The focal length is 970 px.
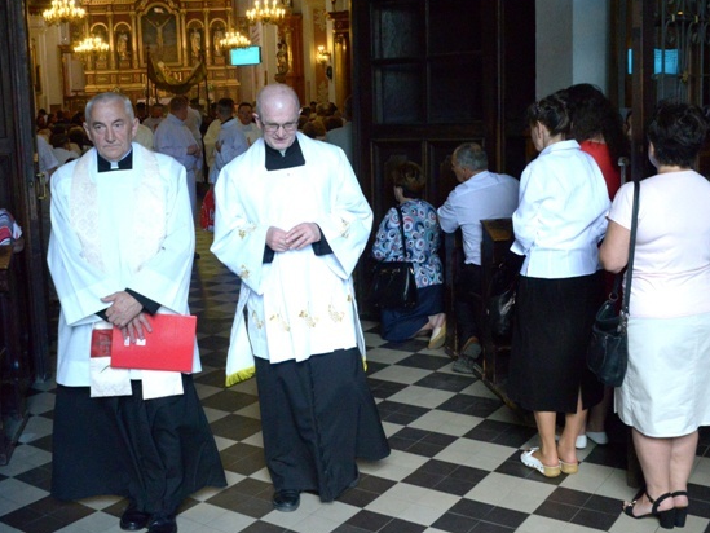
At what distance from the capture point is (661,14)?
4.19 metres

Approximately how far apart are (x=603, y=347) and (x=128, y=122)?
6.42ft

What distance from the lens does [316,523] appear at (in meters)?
3.85

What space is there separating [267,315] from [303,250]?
0.98 ft

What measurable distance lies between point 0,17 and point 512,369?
362cm

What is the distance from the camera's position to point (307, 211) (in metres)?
3.92

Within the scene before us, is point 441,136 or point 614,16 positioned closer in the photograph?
point 614,16

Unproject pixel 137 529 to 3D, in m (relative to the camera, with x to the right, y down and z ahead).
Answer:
(-0.86, 1.05, 3.87)

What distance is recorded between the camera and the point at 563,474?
4259mm

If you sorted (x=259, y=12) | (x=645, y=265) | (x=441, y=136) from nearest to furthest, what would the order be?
(x=645, y=265)
(x=441, y=136)
(x=259, y=12)

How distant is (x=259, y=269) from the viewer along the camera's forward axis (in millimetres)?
3896

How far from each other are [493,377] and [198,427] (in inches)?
77.4

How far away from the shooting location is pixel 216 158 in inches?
401

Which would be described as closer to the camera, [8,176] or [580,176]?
[580,176]

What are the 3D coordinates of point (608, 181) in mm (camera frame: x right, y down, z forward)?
(1160, -388, 4450)

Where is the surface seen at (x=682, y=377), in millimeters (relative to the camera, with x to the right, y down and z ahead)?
(1182, 399, 3504)

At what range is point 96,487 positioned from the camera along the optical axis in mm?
4026

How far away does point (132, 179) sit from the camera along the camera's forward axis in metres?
3.74

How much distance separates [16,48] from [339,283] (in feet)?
9.18

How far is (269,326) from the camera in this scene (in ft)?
12.8

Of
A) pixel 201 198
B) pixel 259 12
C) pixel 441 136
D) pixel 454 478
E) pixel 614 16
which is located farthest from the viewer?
pixel 259 12

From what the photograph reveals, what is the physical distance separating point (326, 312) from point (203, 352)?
283cm
